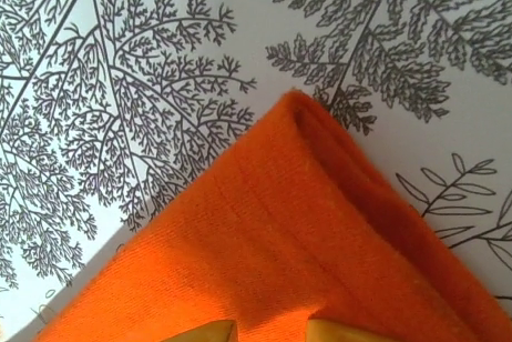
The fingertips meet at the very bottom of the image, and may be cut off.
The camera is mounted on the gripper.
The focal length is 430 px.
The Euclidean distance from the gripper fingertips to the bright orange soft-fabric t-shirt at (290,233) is 2.7 cm.
